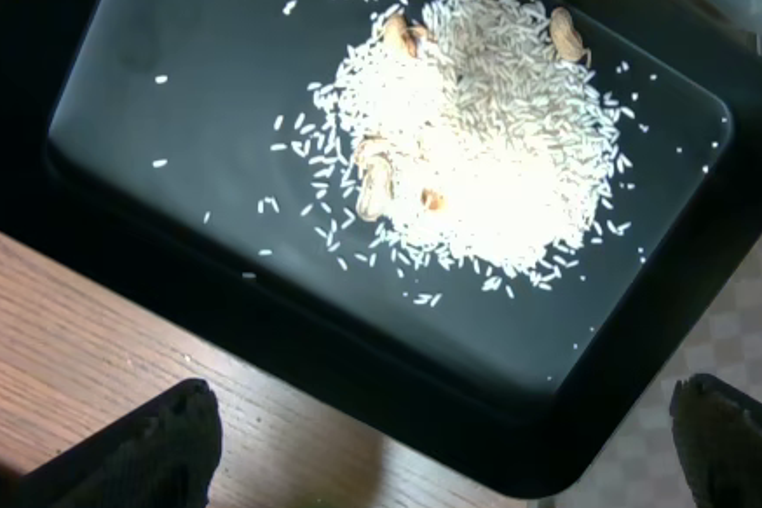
Prompt: If the hand keeps moving straight where it points, how far until the fingertips are level with the black tray located at (497, 379)?
Response: 125 millimetres

Prompt: The black tray located at (497, 379) sideways from the fingers: how far?
Response: right by 26 millimetres

